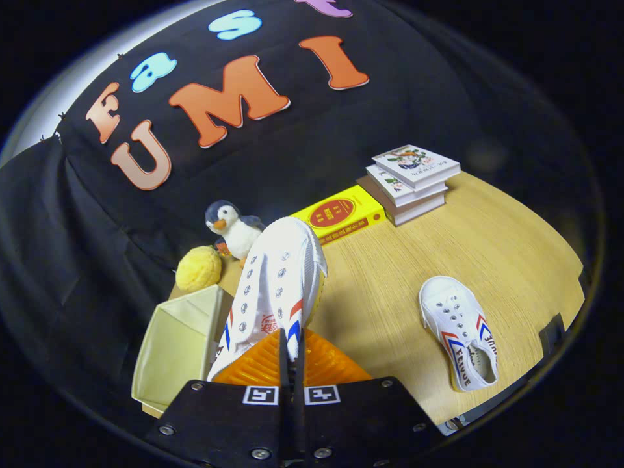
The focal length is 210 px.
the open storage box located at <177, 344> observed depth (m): 0.319
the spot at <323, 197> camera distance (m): 0.835
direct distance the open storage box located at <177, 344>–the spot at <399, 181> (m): 0.699
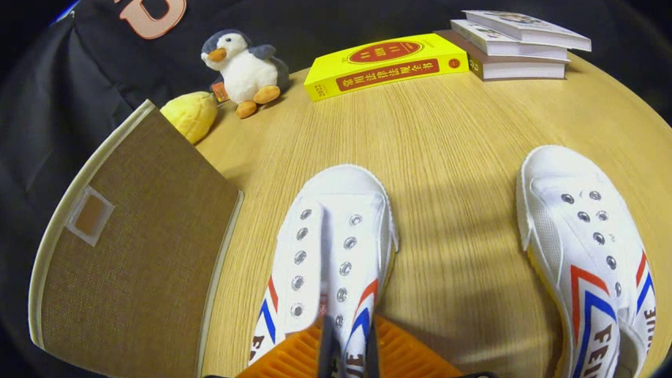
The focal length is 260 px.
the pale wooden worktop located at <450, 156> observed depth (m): 0.225
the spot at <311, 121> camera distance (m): 0.378
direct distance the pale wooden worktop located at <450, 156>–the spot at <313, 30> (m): 0.620
